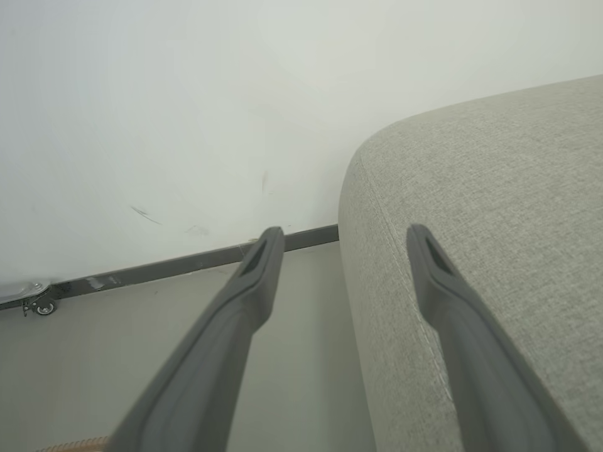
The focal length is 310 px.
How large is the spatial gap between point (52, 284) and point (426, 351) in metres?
0.943

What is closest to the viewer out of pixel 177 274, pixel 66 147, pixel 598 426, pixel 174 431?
pixel 174 431

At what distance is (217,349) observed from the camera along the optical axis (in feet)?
0.231

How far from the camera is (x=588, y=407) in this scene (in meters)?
0.094

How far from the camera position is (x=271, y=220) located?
0.732m

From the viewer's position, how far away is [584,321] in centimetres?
11.3

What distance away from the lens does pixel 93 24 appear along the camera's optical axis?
51.9 centimetres

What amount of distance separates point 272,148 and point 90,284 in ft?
1.935

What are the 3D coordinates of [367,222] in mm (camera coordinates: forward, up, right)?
(264, 3, 57)

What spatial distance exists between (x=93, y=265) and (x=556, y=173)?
2.975 ft

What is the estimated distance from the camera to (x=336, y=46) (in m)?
0.532

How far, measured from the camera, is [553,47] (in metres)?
0.518

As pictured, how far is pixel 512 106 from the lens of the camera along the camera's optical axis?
27.4 cm

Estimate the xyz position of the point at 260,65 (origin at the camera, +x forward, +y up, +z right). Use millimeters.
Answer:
(551, 270, -68)

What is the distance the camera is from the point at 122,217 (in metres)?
0.716

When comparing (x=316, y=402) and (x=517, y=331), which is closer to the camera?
(x=517, y=331)

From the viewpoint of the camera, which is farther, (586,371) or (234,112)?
(234,112)

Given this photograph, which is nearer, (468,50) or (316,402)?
(316,402)

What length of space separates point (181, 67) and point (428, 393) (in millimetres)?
597

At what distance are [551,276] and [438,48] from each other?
52.8 centimetres

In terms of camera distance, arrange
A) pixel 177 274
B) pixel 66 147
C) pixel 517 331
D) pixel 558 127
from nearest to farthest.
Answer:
pixel 517 331, pixel 558 127, pixel 66 147, pixel 177 274

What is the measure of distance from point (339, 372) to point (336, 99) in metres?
0.483

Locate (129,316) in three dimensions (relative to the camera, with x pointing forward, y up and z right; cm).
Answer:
(72.2, -20.7, -38.9)
